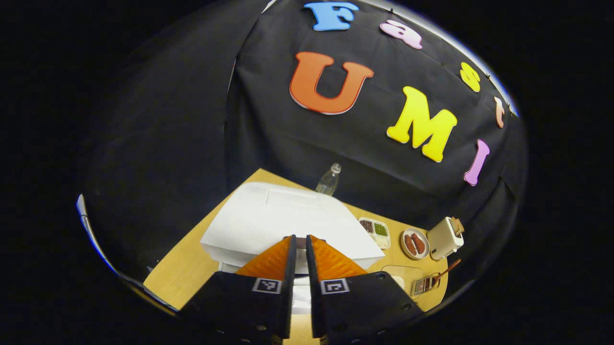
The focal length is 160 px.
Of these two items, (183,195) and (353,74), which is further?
(183,195)

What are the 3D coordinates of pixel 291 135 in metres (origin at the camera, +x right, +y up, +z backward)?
(-0.057, 0.176, -0.573)

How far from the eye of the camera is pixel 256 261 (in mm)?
93

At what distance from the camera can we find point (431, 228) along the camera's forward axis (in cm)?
64.1

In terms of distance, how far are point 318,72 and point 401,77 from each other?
1.092 ft

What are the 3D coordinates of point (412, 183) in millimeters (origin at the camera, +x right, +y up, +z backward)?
(492, -44, -585)

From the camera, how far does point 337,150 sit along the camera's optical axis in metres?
0.578

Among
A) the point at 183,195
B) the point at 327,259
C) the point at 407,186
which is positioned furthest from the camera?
the point at 407,186

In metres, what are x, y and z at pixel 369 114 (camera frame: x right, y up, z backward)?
(0.236, 0.259, -0.501)

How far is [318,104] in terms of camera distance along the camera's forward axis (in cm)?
51.1

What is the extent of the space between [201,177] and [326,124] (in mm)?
593

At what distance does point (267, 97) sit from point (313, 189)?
483 mm

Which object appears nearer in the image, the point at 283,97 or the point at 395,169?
the point at 283,97

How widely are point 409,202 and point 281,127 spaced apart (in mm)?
721

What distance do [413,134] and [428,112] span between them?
140 mm

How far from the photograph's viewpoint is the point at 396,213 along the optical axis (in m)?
0.679

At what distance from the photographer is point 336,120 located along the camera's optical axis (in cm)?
52.9

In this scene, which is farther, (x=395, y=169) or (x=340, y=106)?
(x=395, y=169)

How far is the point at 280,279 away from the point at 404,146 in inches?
25.55

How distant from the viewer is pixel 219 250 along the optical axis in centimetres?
12.6

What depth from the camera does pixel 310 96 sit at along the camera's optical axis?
501 mm

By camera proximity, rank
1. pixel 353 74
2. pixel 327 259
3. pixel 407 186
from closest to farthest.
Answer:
1. pixel 327 259
2. pixel 353 74
3. pixel 407 186

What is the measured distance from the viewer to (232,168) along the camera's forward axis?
0.714 m
